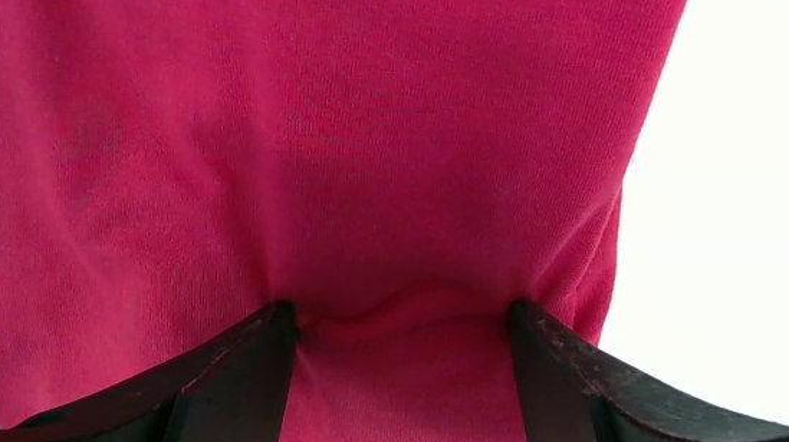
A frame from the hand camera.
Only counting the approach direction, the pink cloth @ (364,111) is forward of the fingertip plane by 0.021 metres.
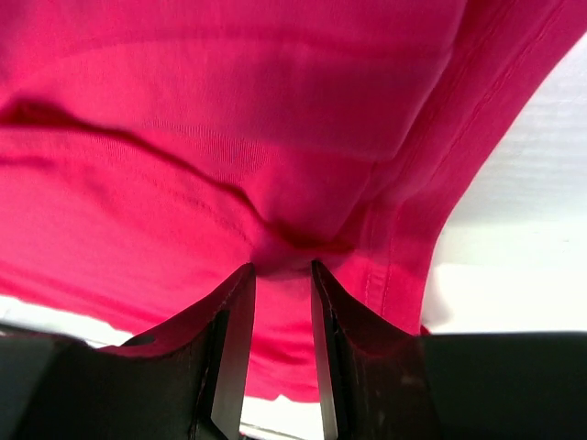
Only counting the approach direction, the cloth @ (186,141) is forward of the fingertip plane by 0.020 metres.
